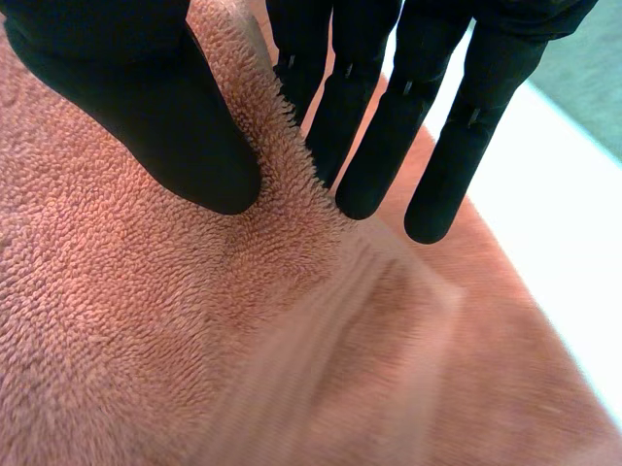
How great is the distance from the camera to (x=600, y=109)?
0.47 meters

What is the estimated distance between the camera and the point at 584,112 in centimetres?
47.8

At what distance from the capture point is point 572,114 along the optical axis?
487mm

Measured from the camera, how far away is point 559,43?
485mm
